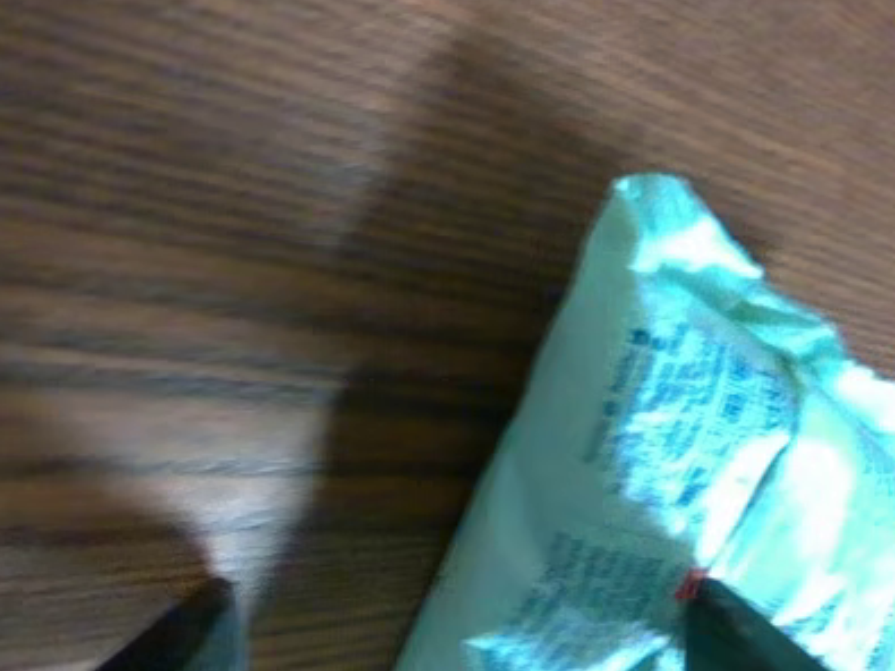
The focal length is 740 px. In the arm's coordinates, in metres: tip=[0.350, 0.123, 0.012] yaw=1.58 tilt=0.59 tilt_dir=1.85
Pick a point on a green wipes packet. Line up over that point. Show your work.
Green wipes packet: pixel (701, 454)
Going straight down, the gripper lands at: (449, 621)
Gap right in the image ≈ 0.022 m
Gap up in the image ≈ 0.025 m
Image right, in the arm's axes = (cos(yaw), sin(yaw)) = (cos(1.58), sin(1.58)) = (-0.009, 1.000)
Image up, in the arm's axes = (-sin(yaw), cos(yaw)) = (-1.000, -0.009)
Move = gap right × image right + gap up × image up = 0.022 × (-0.009, 1.000) + 0.025 × (-1.000, -0.009) = (-0.025, 0.022) m
Goal = tip + move = (0.350, 0.123) + (-0.025, 0.022) = (0.325, 0.145) m
Length of the move = √((-0.025)² + 0.022²) = 0.033 m
Already lined up (within 0.02 m)? 0.033 ≥ 0.02, so no
